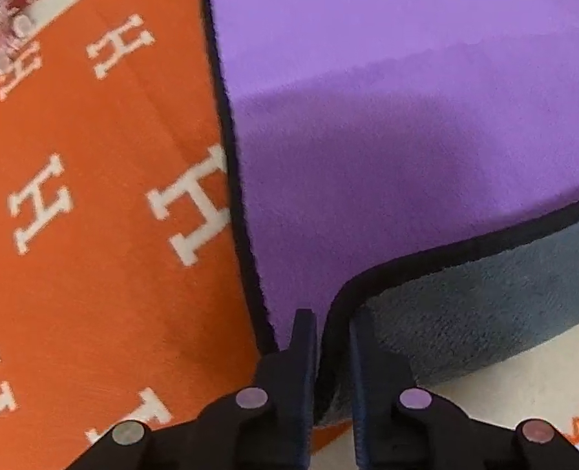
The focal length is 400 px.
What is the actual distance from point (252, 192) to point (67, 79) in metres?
0.176

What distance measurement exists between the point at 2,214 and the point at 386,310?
0.749 ft

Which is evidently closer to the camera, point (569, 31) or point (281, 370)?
point (281, 370)

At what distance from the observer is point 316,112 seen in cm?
18.5

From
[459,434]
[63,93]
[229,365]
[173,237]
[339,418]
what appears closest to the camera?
[459,434]

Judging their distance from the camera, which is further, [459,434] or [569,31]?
[569,31]

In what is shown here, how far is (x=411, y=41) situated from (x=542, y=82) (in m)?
0.078

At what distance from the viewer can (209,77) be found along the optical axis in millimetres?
209

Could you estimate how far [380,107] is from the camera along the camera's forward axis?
181mm

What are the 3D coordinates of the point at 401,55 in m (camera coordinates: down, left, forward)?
(-0.096, -0.058, 0.191)

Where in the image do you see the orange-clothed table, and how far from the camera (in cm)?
(23, 172), 21.0 cm

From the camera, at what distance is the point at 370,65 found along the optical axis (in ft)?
0.626

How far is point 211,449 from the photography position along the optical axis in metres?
0.065

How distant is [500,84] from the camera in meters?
0.178

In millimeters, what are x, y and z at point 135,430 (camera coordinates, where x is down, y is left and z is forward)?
(39, 32, 70)

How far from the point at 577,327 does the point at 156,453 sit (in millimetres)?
167

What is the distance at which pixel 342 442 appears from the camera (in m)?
0.139

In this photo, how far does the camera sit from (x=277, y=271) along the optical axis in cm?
16.2

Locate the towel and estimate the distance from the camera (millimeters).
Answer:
[424, 56], 189 millimeters
